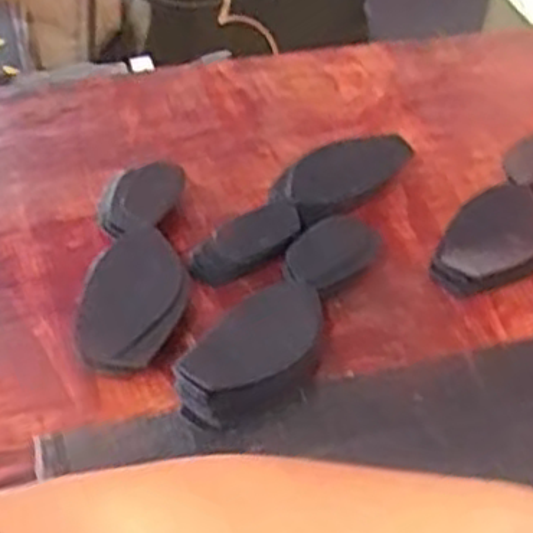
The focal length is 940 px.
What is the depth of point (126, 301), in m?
0.630
